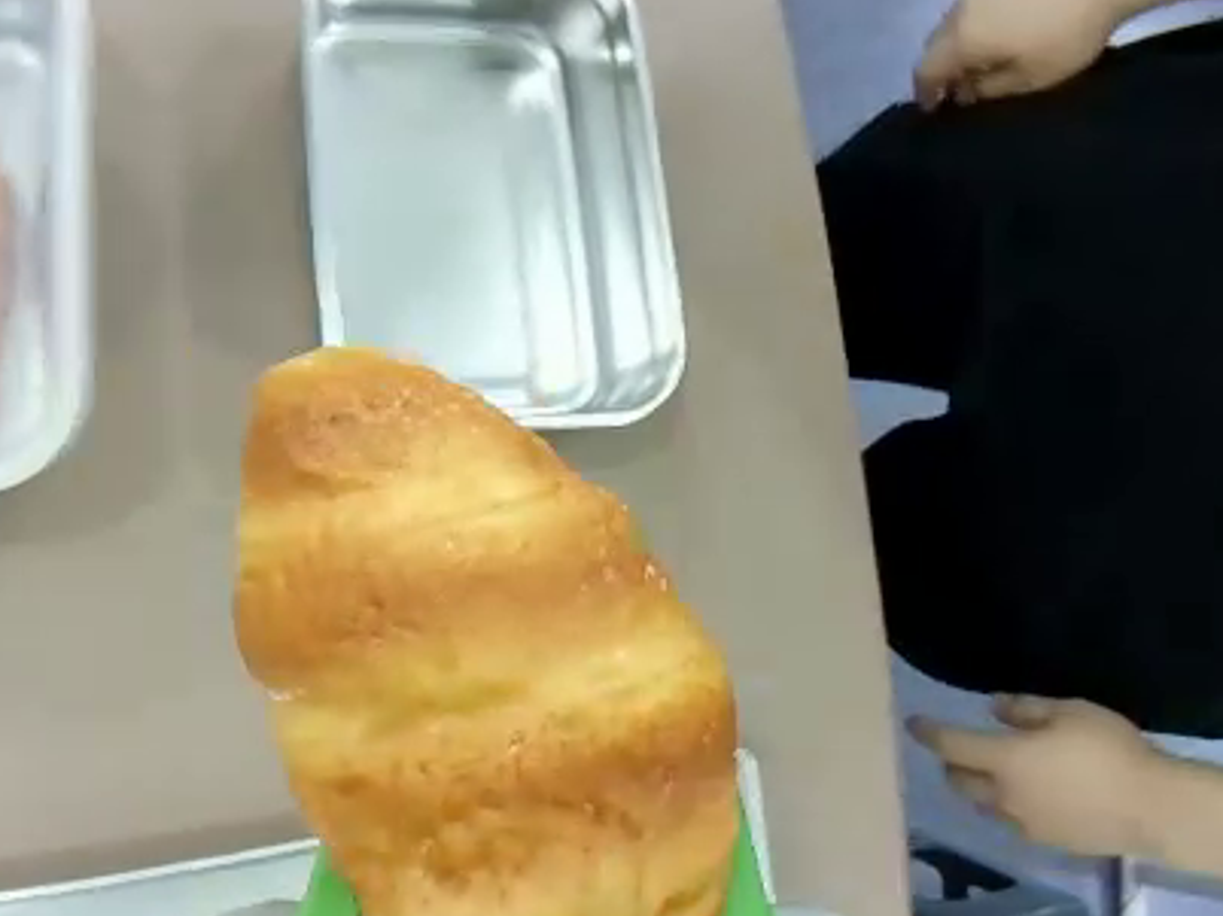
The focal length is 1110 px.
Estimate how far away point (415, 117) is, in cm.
41.3
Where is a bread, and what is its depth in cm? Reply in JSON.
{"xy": [503, 704], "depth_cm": 10.6}
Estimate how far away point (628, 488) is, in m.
0.434
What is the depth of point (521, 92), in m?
0.429
